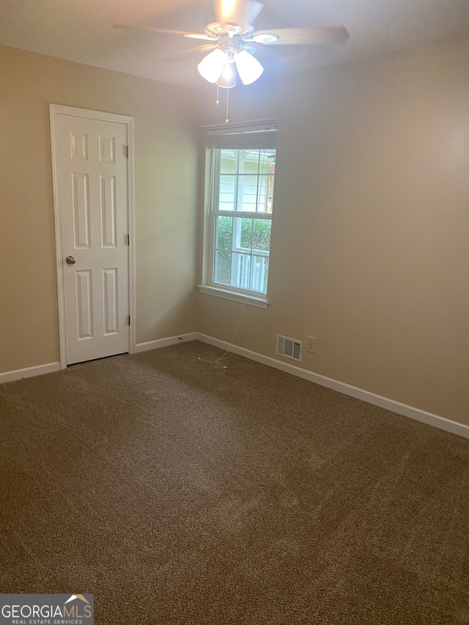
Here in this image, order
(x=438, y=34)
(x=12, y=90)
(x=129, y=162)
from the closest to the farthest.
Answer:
(x=438, y=34), (x=12, y=90), (x=129, y=162)

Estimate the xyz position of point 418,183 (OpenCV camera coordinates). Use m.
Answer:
(1.21, -0.85, 2.97)

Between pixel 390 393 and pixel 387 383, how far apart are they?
8 cm

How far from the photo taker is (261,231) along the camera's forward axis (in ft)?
13.4

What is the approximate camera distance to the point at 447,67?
2756 mm

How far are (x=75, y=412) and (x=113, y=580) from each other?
4.99 ft

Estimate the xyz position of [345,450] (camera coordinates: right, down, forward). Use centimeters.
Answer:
(68, 84, 274)

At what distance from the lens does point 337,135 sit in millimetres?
3340

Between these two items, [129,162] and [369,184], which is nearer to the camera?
[369,184]

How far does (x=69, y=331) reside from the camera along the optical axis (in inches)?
150

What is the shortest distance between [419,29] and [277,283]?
80.5 inches

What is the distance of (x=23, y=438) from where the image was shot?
274cm

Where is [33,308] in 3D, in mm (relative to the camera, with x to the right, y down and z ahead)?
(-1591, -29, 3557)

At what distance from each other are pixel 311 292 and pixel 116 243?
175 cm

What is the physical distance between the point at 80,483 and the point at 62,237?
2.04 m

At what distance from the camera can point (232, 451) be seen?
2699 millimetres

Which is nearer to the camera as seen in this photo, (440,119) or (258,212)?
(440,119)

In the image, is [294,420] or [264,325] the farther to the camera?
[264,325]

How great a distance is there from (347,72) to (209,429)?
2670mm

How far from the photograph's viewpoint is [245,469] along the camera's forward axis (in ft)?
8.29

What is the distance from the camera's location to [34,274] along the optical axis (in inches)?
138

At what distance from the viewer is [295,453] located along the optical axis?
8.88 ft

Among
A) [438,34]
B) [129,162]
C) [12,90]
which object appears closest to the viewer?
[438,34]
